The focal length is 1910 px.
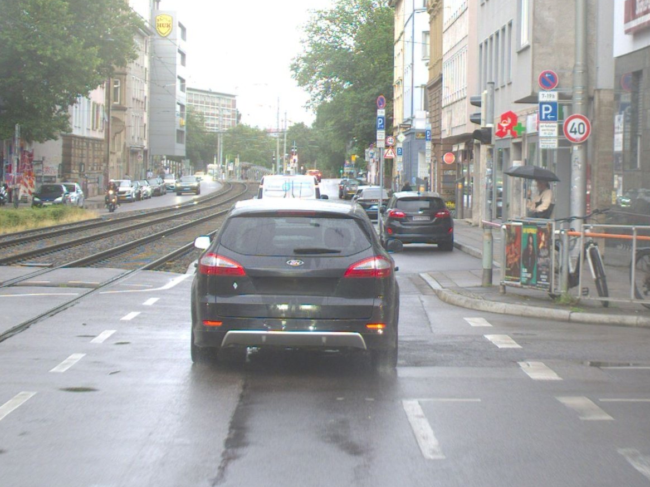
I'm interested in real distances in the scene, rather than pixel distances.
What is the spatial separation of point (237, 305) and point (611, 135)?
25.3 m

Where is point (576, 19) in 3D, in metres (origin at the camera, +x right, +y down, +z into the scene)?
(5.31, -4.70, 40.07)

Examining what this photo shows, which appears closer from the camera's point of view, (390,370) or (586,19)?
(390,370)

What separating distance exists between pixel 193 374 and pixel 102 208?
58510 millimetres

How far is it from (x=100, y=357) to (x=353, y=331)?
3078 millimetres

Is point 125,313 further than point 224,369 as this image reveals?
Yes

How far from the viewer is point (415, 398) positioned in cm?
1466

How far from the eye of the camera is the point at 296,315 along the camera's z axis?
15.4m

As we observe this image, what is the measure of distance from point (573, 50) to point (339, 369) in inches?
1004

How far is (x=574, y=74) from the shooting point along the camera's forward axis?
3979 cm

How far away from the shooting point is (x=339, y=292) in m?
15.4

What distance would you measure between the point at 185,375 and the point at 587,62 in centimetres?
2579

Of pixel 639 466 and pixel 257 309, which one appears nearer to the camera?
pixel 639 466

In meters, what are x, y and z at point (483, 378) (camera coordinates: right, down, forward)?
(1.32, 1.12, 15.90)

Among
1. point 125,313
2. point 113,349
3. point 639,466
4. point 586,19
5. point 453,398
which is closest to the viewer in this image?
point 639,466

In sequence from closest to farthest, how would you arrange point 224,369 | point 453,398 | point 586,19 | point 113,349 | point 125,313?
point 453,398 → point 224,369 → point 113,349 → point 125,313 → point 586,19

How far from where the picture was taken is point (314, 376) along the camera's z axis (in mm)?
15429

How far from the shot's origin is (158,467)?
1107 centimetres

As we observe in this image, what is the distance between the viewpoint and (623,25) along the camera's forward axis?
39537 millimetres

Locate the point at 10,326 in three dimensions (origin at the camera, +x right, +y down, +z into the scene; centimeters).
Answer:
(-342, 90, 2081)

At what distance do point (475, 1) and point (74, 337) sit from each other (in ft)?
192

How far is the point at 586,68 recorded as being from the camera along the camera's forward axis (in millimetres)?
40052

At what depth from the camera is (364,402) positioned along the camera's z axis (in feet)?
50.0
